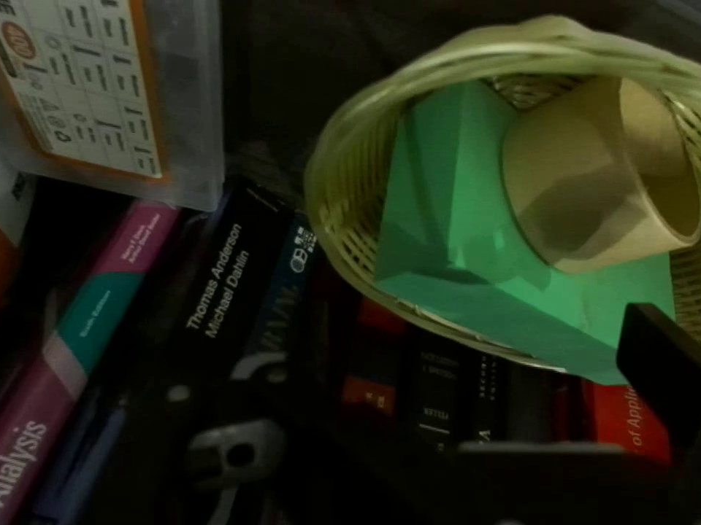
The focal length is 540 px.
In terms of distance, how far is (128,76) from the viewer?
0.200 metres

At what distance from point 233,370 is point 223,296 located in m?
0.035

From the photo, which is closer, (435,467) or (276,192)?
(435,467)

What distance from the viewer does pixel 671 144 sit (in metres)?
0.191

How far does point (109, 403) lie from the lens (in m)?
0.225

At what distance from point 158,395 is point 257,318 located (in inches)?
6.25

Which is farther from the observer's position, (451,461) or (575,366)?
(575,366)

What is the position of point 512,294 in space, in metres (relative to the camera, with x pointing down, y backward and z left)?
(0.010, -0.173, -0.053)

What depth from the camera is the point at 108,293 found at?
24.8 centimetres

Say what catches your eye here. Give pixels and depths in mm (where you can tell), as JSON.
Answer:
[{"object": "tilted tan ring", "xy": [573, 175]}, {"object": "green box", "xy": [485, 240], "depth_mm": 171}, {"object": "clear plastic case", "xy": [85, 95]}]

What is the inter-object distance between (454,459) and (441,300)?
10.6cm

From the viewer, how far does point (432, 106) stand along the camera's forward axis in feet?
0.627

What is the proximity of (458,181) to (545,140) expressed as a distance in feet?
0.105

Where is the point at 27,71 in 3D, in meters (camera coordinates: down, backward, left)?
(-0.072, -0.207, 0.121)

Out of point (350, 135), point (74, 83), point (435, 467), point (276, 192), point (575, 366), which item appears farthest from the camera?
point (276, 192)

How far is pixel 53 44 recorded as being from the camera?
7.55 inches

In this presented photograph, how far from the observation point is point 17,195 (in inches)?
11.32

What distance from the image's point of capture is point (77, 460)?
21.4 cm
